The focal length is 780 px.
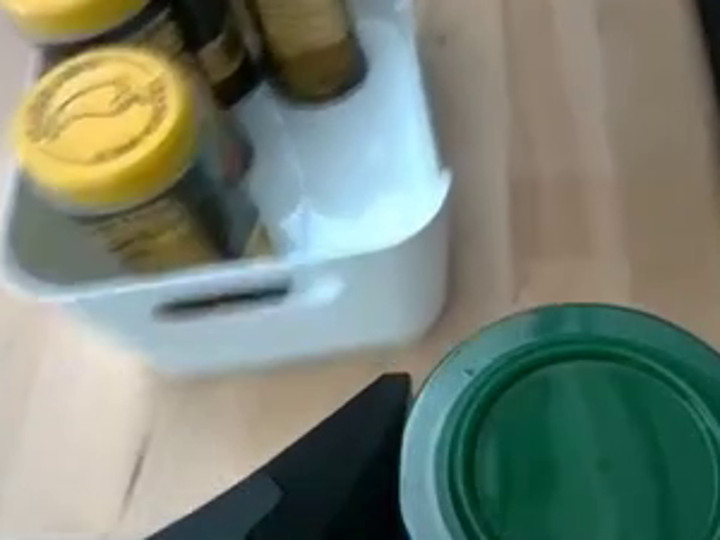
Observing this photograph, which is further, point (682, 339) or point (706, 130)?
point (706, 130)

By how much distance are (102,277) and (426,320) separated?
109 millimetres

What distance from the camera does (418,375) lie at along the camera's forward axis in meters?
0.295

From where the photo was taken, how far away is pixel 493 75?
0.370 metres

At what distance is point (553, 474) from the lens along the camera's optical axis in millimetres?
84

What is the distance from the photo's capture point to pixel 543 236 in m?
0.319

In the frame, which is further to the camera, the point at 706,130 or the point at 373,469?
the point at 706,130

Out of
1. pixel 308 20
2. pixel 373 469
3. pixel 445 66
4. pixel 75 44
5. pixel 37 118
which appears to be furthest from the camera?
pixel 445 66

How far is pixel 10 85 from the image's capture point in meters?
0.414

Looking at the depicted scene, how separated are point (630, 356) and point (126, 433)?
252 mm

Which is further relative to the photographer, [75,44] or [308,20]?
[308,20]

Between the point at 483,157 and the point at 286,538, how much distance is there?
0.296 meters

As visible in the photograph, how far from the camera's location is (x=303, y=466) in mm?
78

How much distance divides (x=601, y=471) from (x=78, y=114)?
19.1 cm

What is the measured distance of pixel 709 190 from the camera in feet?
1.040

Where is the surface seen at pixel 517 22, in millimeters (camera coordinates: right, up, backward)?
(80, 125, -386)

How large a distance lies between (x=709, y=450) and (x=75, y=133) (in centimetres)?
19.4

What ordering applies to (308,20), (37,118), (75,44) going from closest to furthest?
1. (37,118)
2. (75,44)
3. (308,20)

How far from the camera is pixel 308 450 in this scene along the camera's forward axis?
0.271 ft

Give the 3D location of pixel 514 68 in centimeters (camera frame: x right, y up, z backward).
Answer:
(7.6, 9.8, -37.1)

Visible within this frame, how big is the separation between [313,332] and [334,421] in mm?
181

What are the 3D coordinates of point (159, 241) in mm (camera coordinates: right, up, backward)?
(-58, 8, -243)

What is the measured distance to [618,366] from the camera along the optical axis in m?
0.088
